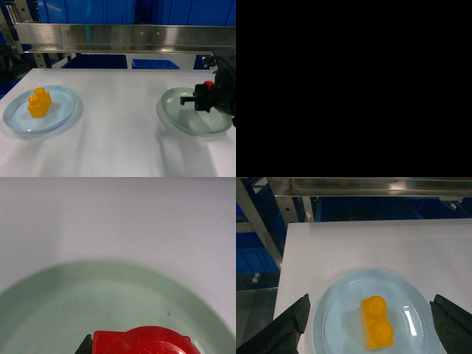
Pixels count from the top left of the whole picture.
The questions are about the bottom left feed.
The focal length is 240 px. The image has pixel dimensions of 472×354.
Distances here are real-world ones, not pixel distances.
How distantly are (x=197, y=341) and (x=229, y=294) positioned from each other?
0.058m

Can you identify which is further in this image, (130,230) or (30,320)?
(130,230)

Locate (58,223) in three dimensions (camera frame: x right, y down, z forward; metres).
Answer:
(-0.058, -0.040, 0.232)

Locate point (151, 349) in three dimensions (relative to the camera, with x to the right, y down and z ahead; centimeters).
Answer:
(1.0, 2.4, 6.6)

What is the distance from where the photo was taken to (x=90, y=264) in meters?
0.181

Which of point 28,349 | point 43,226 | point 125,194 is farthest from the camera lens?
point 125,194

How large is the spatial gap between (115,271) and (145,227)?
0.243 feet

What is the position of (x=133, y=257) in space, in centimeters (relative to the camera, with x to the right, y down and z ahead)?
(1.3, -0.7, 21.3)

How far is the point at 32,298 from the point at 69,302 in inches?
1.06

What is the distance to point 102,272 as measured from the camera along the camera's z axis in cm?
18.4

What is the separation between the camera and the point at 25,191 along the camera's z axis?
25.9 centimetres

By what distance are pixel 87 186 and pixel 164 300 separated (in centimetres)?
16.3

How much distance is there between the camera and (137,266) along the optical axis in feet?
0.597

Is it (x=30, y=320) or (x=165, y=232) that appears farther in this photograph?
(x=165, y=232)

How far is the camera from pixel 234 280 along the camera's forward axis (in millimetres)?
208

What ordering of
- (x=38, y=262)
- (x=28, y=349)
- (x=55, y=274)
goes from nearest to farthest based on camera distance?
(x=28, y=349) → (x=55, y=274) → (x=38, y=262)

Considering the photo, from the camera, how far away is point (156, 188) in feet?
0.920

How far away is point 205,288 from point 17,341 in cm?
15.1

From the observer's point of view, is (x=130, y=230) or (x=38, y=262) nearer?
(x=38, y=262)

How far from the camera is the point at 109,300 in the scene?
178 mm

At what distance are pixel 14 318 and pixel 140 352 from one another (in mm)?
124

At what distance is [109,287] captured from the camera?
184 mm

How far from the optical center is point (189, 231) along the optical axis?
241 mm
